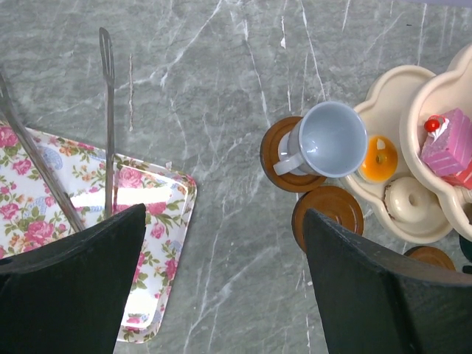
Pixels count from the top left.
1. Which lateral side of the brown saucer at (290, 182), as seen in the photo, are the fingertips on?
left
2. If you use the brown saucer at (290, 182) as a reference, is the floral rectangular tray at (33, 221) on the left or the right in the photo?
left
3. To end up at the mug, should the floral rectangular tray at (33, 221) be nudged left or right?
right
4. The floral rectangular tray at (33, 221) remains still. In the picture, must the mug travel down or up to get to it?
down
